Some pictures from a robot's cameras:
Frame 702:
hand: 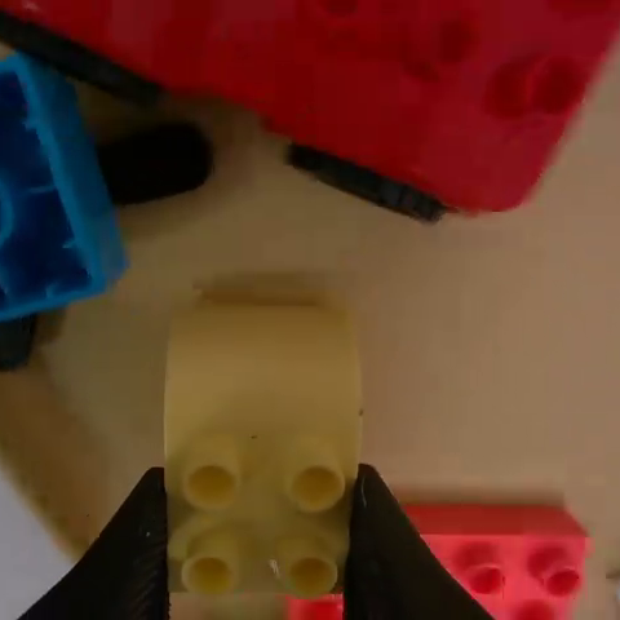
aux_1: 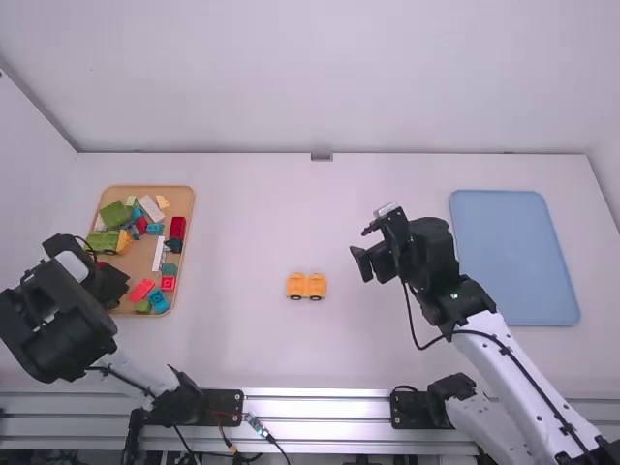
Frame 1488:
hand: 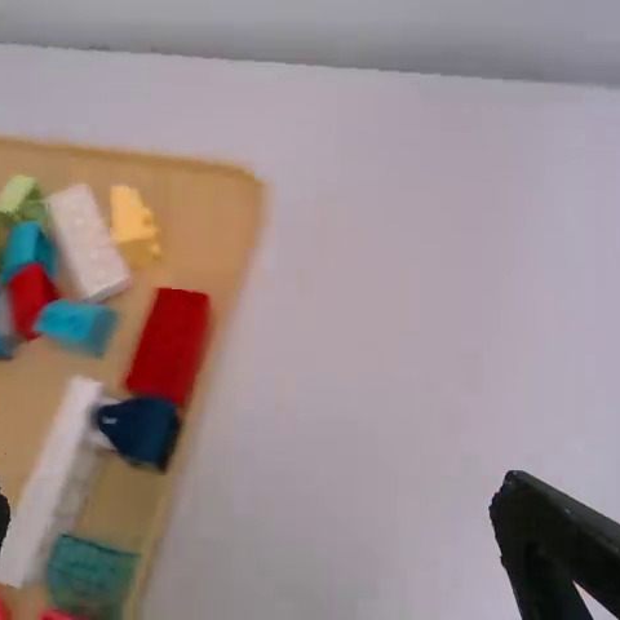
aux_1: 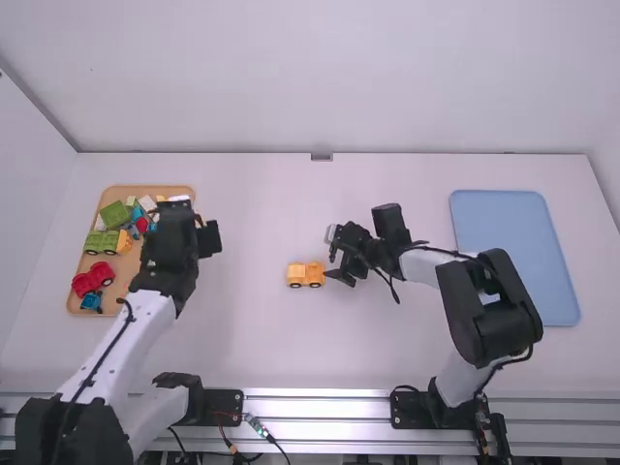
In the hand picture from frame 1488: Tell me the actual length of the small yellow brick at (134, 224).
Around 1.9 in

